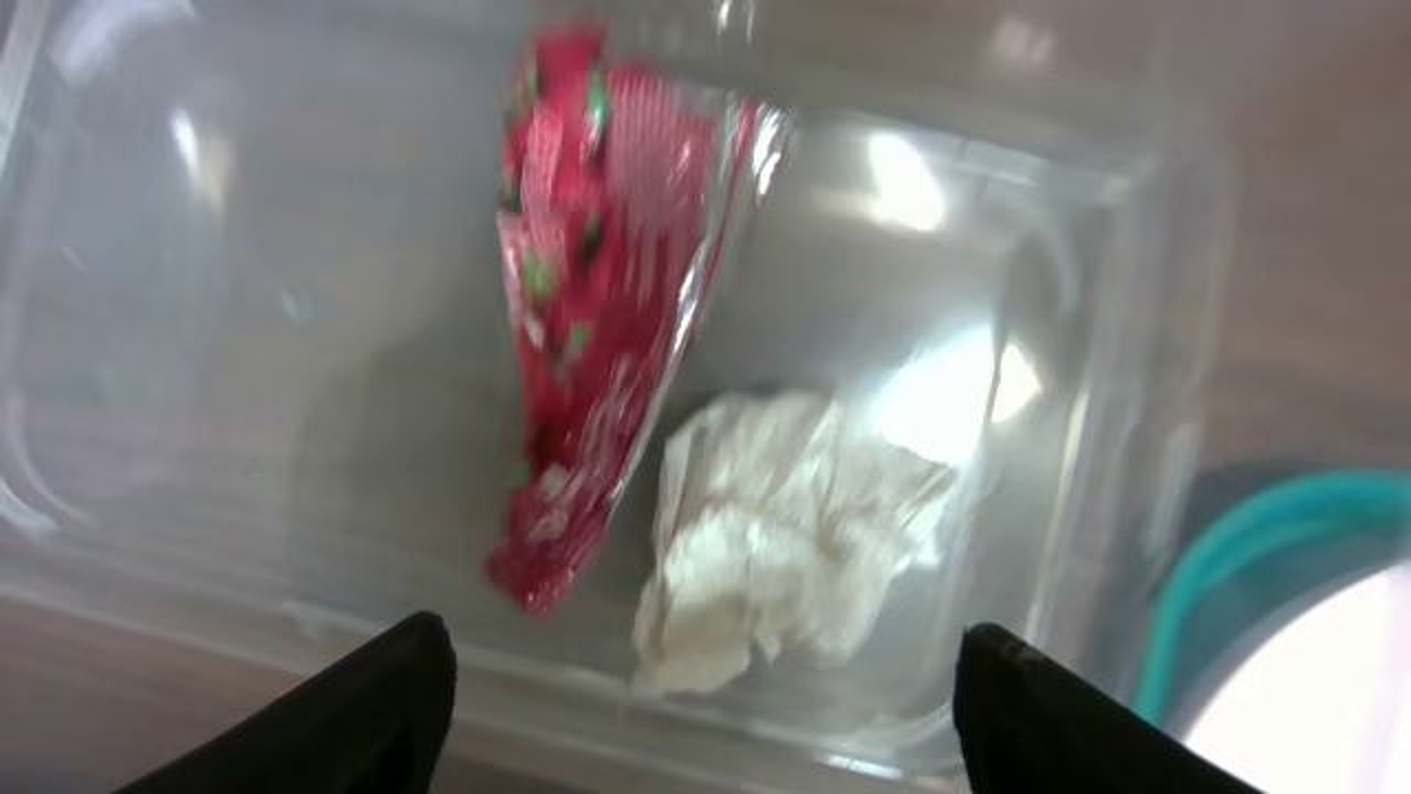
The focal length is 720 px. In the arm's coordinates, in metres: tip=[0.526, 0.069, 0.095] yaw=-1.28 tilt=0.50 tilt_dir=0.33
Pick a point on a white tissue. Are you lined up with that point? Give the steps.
White tissue: at (801, 506)
Where the gripper would land: (707, 586)
Gap right in the picture ≈ 0.018 m
Gap up in the picture ≈ 0.014 m
Picture right, in the arm's axes = (cos(yaw), sin(yaw)) = (cos(-1.28), sin(-1.28)) = (0.287, -0.958)
Picture up, in the arm's axes = (-sin(yaw), cos(yaw)) = (0.958, 0.287)
Move = gap right · picture right + gap up · picture up = 0.018 · (0.287, -0.958) + 0.014 · (0.958, 0.287) = (0.019, -0.013) m
Target = tip + move = (0.526, 0.069) + (0.019, -0.013) = (0.545, 0.056) m
Length of the move = √(0.019² + (-0.013)²) = 0.023 m
Lined up (within 0.02 m)? 0.023 ≥ 0.02, so no
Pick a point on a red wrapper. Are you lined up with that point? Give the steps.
Red wrapper: at (625, 157)
Where the gripper would land: (707, 586)
Gap right in the picture ≈ -0.019 m
Gap up in the picture ≈ 0.087 m
Picture right, in the arm's axes = (cos(yaw), sin(yaw)) = (cos(-1.28), sin(-1.28)) = (0.287, -0.958)
Picture up, in the arm's axes = (-sin(yaw), cos(yaw)) = (0.958, 0.287)
Move = gap right · picture right + gap up · picture up = -0.019 · (0.287, -0.958) + 0.087 · (0.958, 0.287) = (0.078, 0.043) m
Target = tip + move = (0.526, 0.069) + (0.078, 0.043) = (0.604, 0.112) m
Length of the move = √(0.078² + 0.043²) = 0.089 m
Lined up (within 0.02 m)? 0.089 ≥ 0.02, so no
